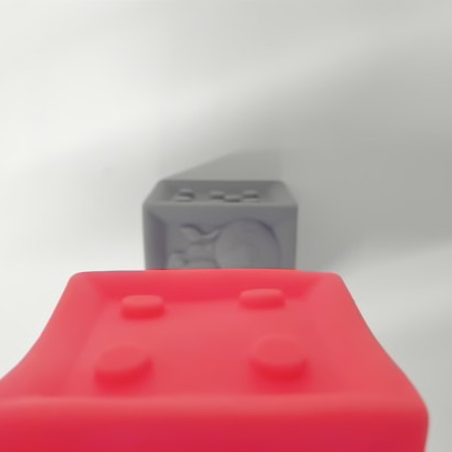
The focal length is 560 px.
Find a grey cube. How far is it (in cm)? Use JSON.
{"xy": [202, 222], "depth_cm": 19.6}
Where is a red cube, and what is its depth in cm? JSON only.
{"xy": [180, 400], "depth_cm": 7.3}
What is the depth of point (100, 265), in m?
0.26
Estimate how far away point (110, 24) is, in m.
0.22
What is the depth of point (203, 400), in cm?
7.3
